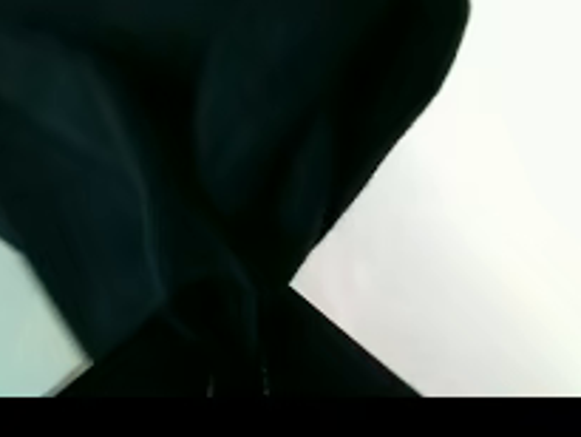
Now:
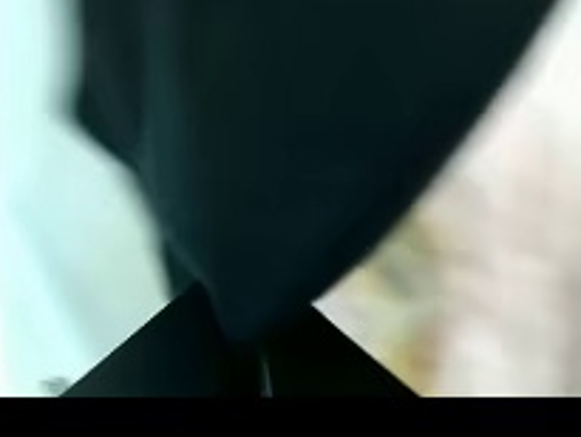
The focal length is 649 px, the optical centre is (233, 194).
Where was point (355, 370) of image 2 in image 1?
on the gripper
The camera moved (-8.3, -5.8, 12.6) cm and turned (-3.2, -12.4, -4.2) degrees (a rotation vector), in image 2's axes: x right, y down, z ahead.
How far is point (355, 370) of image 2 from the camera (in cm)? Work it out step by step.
Match in image 1: it moves with the camera, so can't triangulate
Depth by eye ≈ 13.1 cm
